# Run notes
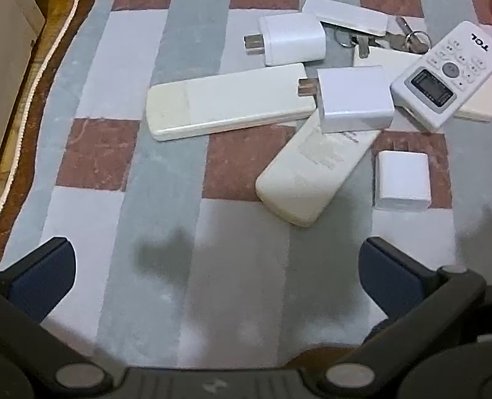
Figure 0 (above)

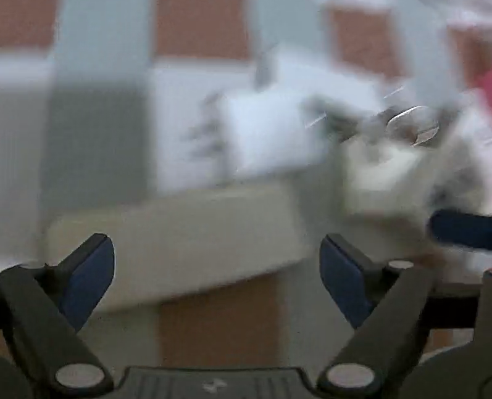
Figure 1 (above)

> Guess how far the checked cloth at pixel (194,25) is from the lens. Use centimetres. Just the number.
30
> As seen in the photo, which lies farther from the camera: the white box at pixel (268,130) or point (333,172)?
point (333,172)
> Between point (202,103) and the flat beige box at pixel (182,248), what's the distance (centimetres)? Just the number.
10
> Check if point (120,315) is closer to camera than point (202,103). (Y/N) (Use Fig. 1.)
Y
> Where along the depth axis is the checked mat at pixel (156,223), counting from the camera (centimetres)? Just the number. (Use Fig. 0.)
36
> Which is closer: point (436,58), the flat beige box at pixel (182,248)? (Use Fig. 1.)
flat beige box at pixel (182,248)
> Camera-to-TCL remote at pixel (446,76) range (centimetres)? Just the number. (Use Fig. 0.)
36
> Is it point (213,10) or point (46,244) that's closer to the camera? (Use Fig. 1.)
point (46,244)
